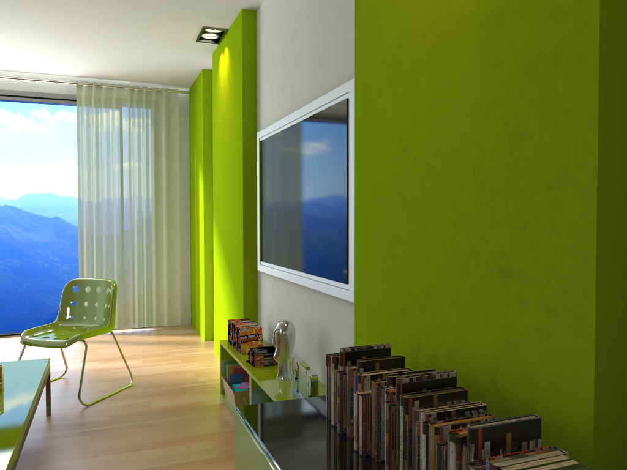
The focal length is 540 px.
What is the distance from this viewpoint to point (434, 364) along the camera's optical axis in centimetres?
159

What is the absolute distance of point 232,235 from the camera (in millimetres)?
4088

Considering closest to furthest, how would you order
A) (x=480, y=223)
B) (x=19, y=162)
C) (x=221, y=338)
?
(x=480, y=223), (x=221, y=338), (x=19, y=162)

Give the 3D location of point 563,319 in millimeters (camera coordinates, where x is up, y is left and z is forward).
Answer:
(-177, -525, 1142)

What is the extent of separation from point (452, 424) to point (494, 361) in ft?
0.93

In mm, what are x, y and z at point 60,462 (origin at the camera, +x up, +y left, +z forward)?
(-1116, 1239, 2664)

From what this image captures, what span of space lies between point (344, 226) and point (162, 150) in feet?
13.2

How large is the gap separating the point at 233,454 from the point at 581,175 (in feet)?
7.45

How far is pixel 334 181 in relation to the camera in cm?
244

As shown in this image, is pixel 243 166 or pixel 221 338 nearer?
pixel 243 166

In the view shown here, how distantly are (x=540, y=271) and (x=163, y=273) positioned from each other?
203 inches

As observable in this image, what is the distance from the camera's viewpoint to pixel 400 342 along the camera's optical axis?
69.7 inches

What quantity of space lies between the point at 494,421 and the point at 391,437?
32cm

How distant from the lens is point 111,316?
380 centimetres

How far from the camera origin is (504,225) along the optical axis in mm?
1304

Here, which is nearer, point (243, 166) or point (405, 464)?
point (405, 464)

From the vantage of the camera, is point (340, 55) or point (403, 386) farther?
point (340, 55)

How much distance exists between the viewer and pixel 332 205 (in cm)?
247

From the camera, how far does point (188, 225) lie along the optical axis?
20.0 feet

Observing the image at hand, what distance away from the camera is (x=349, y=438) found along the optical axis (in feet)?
4.98

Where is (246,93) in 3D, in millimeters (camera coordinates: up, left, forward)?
(975, 463, 3752)

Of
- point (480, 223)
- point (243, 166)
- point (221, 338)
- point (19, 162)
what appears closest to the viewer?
point (480, 223)

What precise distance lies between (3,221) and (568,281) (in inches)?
465
